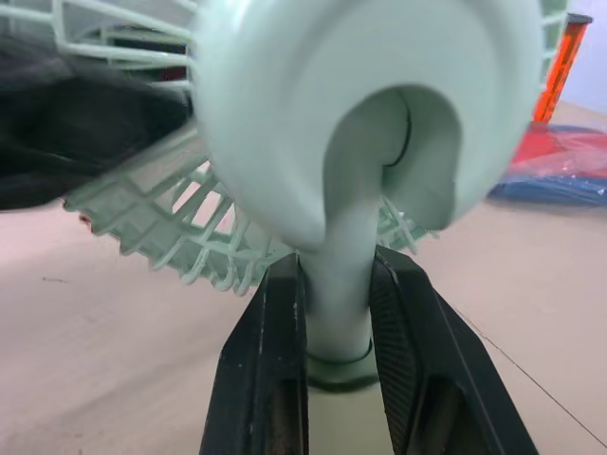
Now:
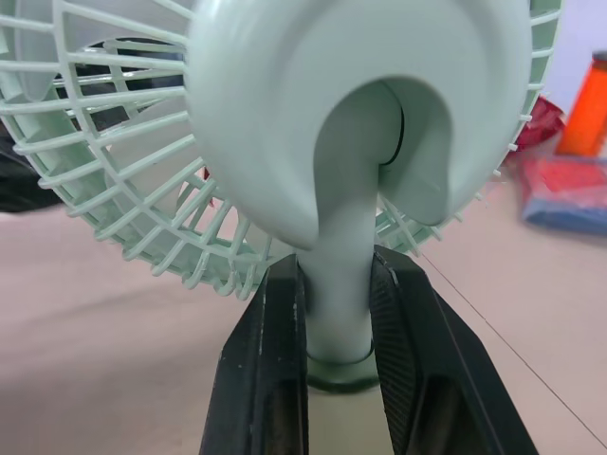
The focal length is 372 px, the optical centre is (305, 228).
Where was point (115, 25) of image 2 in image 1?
moved
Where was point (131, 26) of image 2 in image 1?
moved
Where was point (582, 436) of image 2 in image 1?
[568, 425]
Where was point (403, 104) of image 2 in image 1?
on the gripper
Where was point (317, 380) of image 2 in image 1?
on the gripper
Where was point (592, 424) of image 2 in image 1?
[576, 410]
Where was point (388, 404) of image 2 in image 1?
on the gripper
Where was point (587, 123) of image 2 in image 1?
hidden
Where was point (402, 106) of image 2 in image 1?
on the gripper
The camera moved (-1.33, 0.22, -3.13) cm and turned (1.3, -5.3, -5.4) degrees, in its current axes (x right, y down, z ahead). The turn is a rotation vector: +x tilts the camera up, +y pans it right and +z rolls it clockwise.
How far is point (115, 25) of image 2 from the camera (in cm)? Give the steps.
In image 1: it moved, so can't triangulate
Depth by eye ≈ 6.9 cm
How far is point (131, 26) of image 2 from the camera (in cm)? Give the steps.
In image 1: it moved, so can't triangulate
Depth by eye ≈ 7.0 cm
